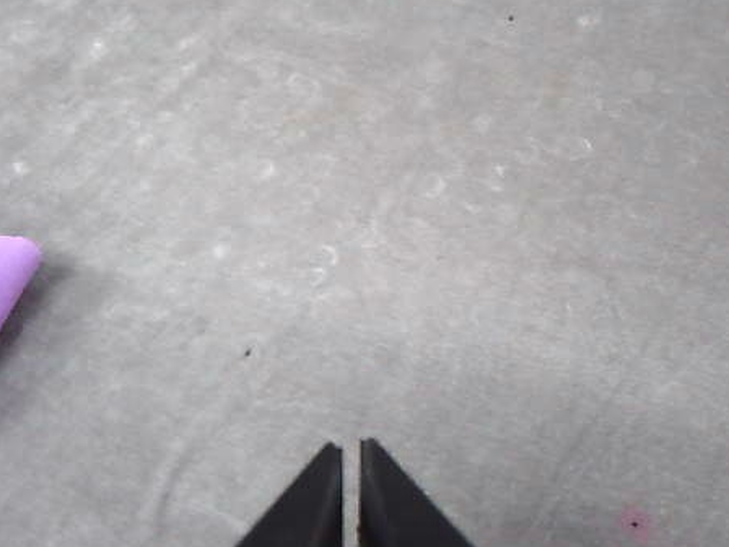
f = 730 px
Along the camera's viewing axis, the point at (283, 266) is 33 centimetres out.
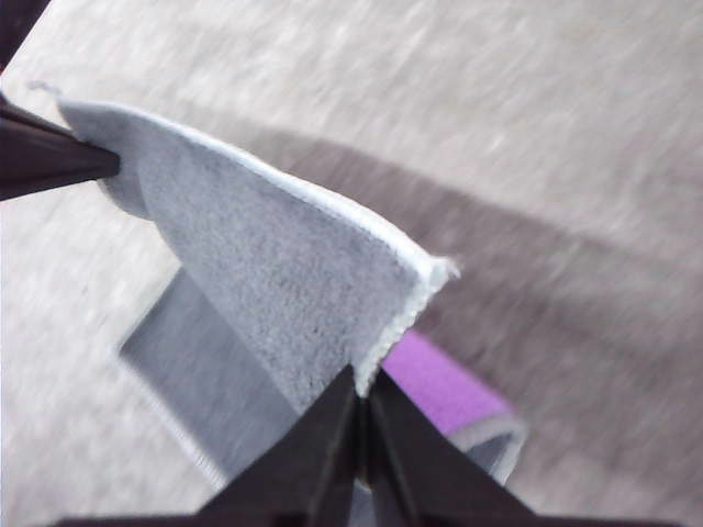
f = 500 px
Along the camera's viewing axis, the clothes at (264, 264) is 18 centimetres out.
